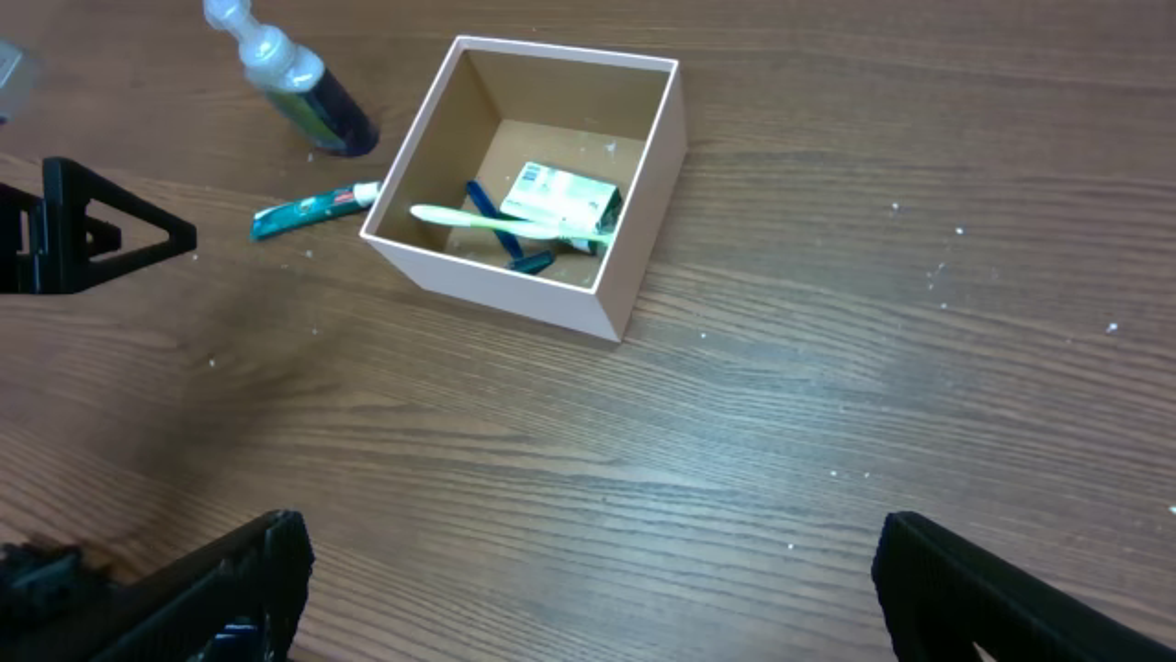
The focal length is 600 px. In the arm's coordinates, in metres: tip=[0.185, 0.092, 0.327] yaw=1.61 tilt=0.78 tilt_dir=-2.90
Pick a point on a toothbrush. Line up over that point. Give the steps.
Toothbrush: pixel (438, 214)
Spot straight below the gripper: (682, 539)
Offset right in the image ≈ -0.177 m
Offset up in the image ≈ 0.242 m
Image right, in the arm's axes = (cos(yaw), sin(yaw)) = (cos(1.61), sin(1.61)) = (-0.039, 0.999)
Image up, in the arm's axes = (-sin(yaw), cos(yaw)) = (-0.999, -0.039)
Move = offset right × image right + offset up × image up = -0.177 × (-0.039, 0.999) + 0.242 × (-0.999, -0.039) = (-0.235, -0.186) m
New position = tip + move = (0.185, 0.092) + (-0.235, -0.186) = (-0.050, -0.094) m
Length of the move = √((-0.235)² + (-0.186)²) = 0.300 m
Lined up before moving (within 0.02 m)? 0.300 ≥ 0.02, so no
